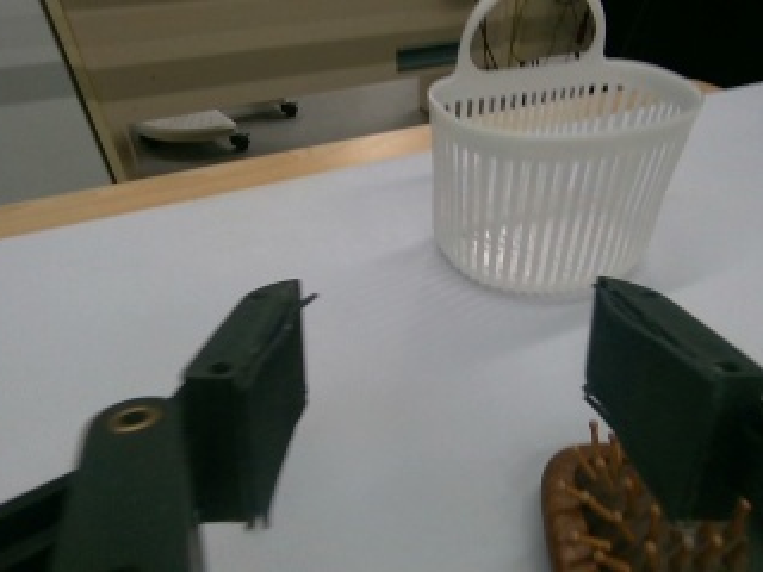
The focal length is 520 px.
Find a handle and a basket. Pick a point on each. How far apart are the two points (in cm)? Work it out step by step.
Handle: at (594, 53), depth ≈ 29.5 cm
Basket: at (559, 137), depth ≈ 21.7 cm
Offset in the image plane ≈ 8.4 cm
Depth offset = 29.5 - 21.7 = 7.8 cm
Distance = √(offset in the image plane² + depth offset²) = √(8.4² + 7.8²) = 11.5 cm
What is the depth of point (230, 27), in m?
1.234
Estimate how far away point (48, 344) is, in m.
0.258
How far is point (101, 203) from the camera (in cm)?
40.5
